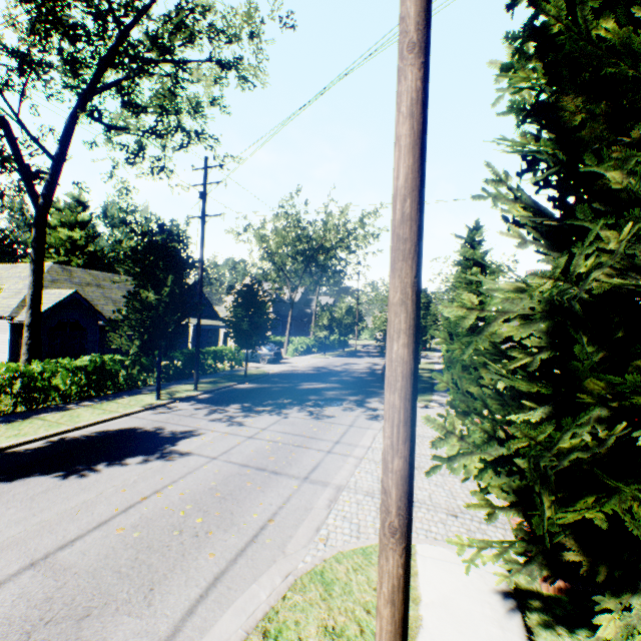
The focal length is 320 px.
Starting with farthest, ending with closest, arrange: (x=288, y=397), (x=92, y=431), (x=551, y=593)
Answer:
(x=288, y=397), (x=92, y=431), (x=551, y=593)

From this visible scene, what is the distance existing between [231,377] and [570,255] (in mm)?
19674

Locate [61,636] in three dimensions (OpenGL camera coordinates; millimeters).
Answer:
(-3031, -3699, -3752)

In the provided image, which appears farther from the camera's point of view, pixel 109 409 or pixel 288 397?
pixel 288 397

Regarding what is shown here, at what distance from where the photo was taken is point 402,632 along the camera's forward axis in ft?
6.73

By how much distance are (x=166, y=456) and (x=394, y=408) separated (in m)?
8.68

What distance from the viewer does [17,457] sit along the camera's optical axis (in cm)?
834

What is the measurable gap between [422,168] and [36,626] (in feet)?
21.2

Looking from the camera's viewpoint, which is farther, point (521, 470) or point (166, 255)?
point (166, 255)

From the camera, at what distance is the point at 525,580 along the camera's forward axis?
3.51m

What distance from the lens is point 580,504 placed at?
2.42 meters

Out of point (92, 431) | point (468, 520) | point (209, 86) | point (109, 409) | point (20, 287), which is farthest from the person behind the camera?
point (20, 287)

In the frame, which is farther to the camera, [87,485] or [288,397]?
[288,397]

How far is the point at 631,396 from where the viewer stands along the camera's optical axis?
8.27ft

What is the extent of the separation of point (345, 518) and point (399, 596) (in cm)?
464

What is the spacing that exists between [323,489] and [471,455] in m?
4.88

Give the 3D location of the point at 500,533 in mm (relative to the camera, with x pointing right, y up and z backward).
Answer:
(3357, -3974, -5984)

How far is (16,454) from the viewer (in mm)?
8516

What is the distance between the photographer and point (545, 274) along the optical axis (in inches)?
87.6

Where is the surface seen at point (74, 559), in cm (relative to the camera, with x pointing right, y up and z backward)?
(-378, -367, -493)

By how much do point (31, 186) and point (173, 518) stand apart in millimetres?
16525

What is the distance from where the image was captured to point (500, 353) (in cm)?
431

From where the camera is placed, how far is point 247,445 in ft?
31.8
